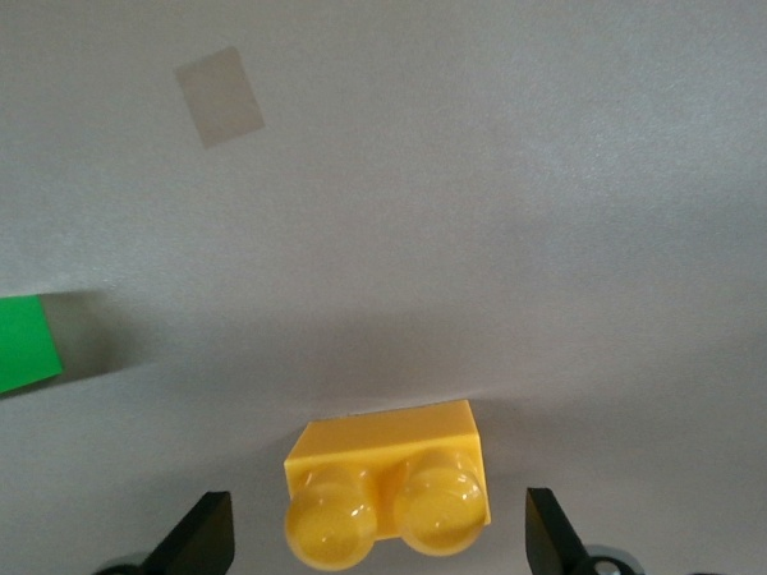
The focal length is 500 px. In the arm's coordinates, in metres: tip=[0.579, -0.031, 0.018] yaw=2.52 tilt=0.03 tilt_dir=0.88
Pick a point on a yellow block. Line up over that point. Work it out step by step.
Yellow block: pixel (390, 473)
Spot straight below the gripper: (381, 499)
Offset right in the image ≈ 0.003 m
Offset up in the image ≈ 0.012 m
Image right, in the arm's axes = (cos(yaw), sin(yaw)) = (cos(2.52), sin(2.52)) = (-0.813, 0.582)
Image up, in the arm's axes = (-sin(yaw), cos(yaw)) = (-0.582, -0.813)
Move = offset right · image right + offset up · image up = 0.003 · (-0.813, 0.582) + 0.012 · (-0.582, -0.813) = (-0.009, -0.008) m
Target = tip + move = (0.579, -0.031) + (-0.009, -0.008) = (0.570, -0.039) m
Distance to move = √((-0.009)² + (-0.008)²) = 0.012 m
Lined up to begin with (within 0.02 m)? 0.012 < 0.02, so yes
